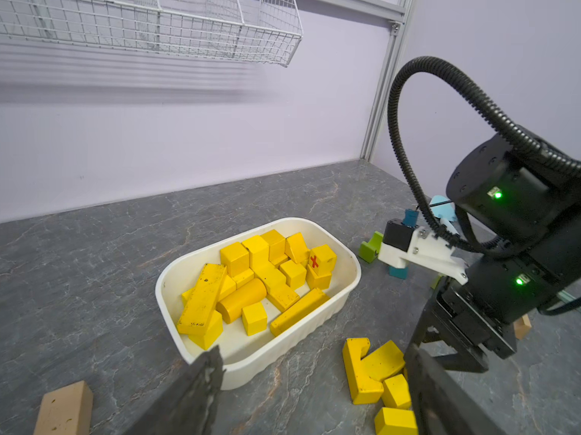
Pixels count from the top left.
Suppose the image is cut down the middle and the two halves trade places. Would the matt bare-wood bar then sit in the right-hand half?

Yes.

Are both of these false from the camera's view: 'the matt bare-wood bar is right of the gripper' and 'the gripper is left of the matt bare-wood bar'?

Yes.

